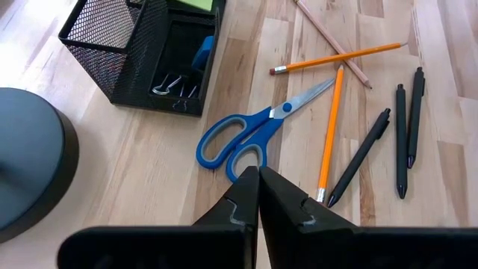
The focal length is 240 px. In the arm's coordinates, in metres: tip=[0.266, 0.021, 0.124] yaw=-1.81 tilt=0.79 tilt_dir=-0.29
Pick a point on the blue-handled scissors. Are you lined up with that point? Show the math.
Blue-handled scissors: at (246, 134)
Where the gripper would land if lowered vertically: (244, 216)
Error right in the picture ≈ 0.003 m
Error up in the picture ≈ 0.084 m
Picture right, in the arm's axes = (cos(yaw), sin(yaw)) = (cos(-1.81), sin(-1.81)) = (-0.237, -0.972)
Picture up, in the arm's axes = (-sin(yaw), cos(yaw)) = (0.972, -0.237)
Move = error right × picture right + error up × picture up = 0.003 × (-0.237, -0.972) + 0.084 × (0.972, -0.237) = (0.081, -0.023) m
Target = tip + move = (0.266, 0.021) + (0.081, -0.023) = (0.347, -0.002) m
Length of the move = √(0.081² + (-0.023)²) = 0.084 m
Lined up (within 0.02 m)? 0.084 ≥ 0.02, so no
